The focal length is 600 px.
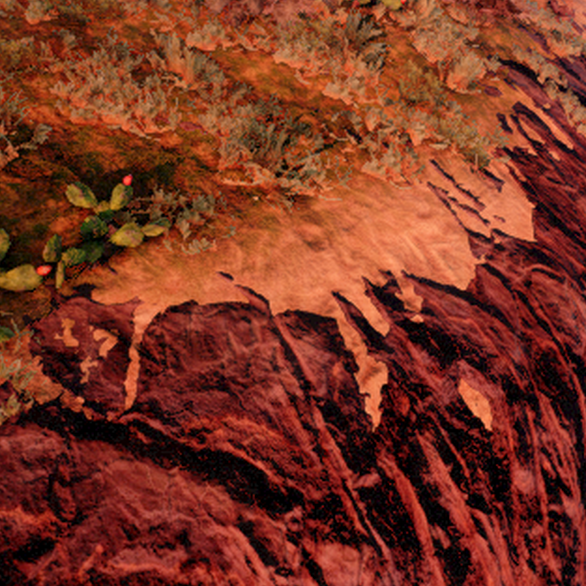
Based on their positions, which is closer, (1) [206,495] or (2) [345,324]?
(1) [206,495]

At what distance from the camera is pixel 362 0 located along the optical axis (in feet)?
19.7

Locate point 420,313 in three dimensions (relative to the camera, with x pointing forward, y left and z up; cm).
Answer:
(387, -83, -12)

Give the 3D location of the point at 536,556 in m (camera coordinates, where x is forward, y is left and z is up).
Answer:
(4.21, -1.66, -1.75)

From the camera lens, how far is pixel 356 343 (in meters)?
3.65

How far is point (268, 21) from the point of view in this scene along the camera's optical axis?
18.4ft

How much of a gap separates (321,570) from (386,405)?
33.2 inches

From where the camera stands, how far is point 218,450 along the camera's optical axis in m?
3.16

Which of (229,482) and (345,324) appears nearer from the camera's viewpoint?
(229,482)

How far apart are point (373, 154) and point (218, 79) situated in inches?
55.4

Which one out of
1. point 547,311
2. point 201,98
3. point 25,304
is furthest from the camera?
point 201,98

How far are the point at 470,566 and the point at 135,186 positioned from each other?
3.09m

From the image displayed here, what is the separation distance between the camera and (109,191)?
3.87 meters

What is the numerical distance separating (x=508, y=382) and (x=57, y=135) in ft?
11.0

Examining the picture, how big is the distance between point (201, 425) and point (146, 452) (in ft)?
0.84

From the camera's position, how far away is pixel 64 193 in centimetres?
379

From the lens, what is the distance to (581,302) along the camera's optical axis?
4.77m

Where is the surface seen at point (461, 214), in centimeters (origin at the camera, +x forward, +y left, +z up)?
(472, -138, 64)

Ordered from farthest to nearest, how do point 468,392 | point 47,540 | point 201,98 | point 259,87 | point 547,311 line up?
point 259,87 → point 201,98 → point 547,311 → point 468,392 → point 47,540

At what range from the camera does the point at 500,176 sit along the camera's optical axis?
5.18 meters

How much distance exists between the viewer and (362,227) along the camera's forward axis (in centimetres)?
424

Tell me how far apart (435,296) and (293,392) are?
1216mm

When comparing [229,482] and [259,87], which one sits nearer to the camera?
[229,482]
